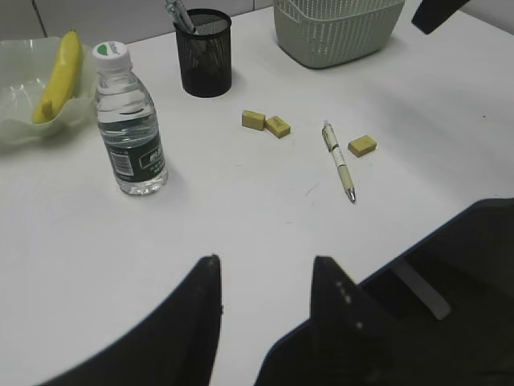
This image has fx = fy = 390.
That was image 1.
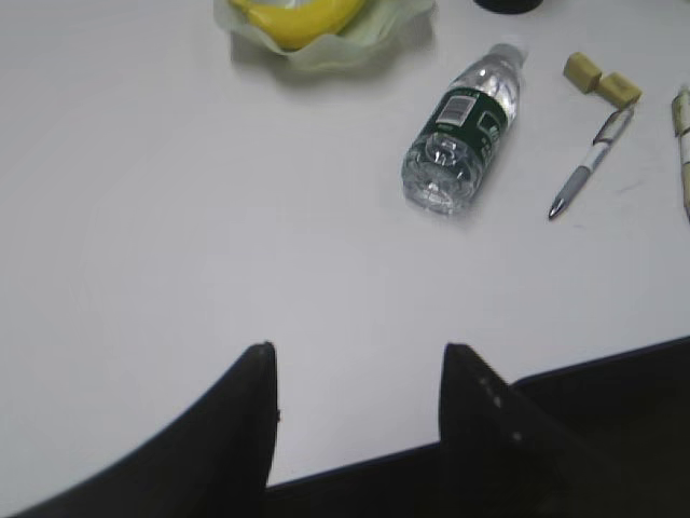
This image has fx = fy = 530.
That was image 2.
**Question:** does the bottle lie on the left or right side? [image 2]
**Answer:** right

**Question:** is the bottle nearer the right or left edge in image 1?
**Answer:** left

